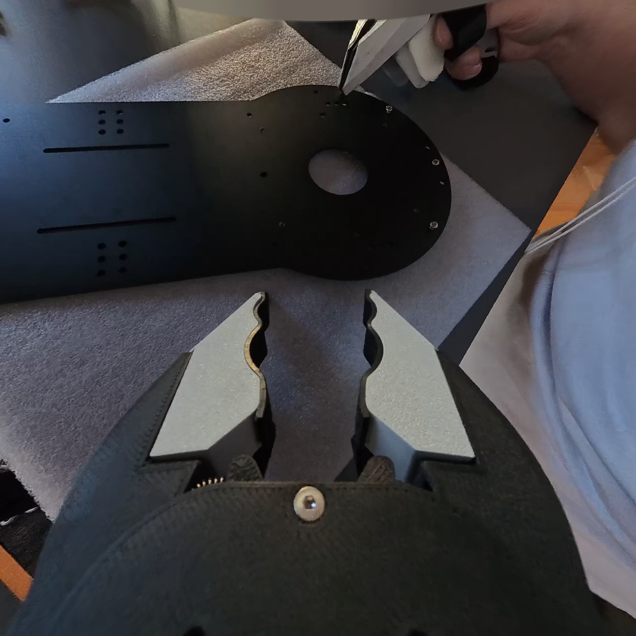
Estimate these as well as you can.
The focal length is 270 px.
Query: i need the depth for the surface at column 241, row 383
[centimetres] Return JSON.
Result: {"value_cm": 8.1}
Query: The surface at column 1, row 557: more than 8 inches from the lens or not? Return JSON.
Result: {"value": true}
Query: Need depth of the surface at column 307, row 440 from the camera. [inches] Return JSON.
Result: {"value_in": 5.3}
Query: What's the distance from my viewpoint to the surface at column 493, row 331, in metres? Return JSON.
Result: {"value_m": 0.186}
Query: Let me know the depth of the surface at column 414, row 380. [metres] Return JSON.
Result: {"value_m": 0.081}
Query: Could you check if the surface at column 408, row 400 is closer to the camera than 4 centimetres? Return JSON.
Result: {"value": false}
